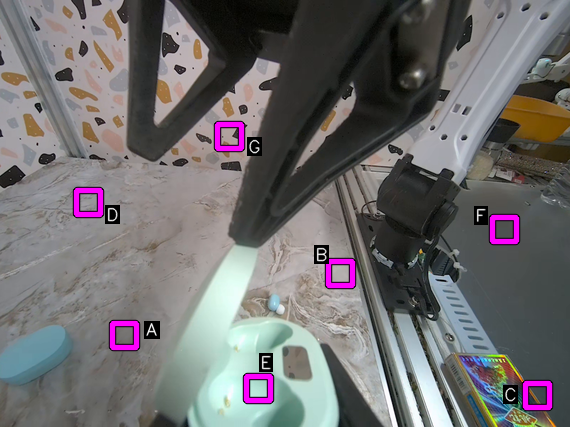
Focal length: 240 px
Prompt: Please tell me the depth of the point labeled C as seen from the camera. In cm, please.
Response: Roughly 27.6 cm from the viewpoint.

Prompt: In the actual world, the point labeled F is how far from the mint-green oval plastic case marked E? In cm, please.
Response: Roughly 62.5 cm.

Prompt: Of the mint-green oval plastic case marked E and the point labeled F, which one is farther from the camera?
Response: That's the point labeled F.

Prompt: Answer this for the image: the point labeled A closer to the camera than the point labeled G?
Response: Yes

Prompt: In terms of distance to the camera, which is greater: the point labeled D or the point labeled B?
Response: The point labeled D.

